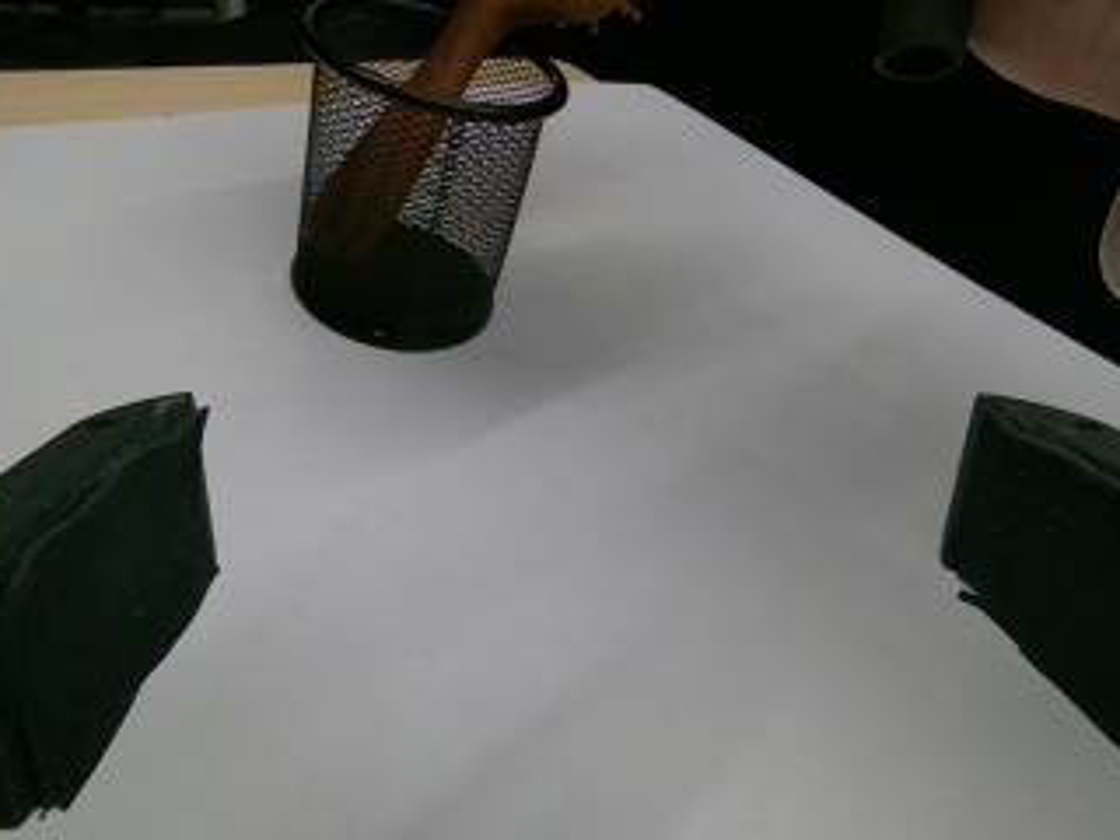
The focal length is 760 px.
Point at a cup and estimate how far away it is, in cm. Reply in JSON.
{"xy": [418, 155], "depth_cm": 23.8}
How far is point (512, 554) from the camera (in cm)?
23.4
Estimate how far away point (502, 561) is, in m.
0.232
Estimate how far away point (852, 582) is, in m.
0.268
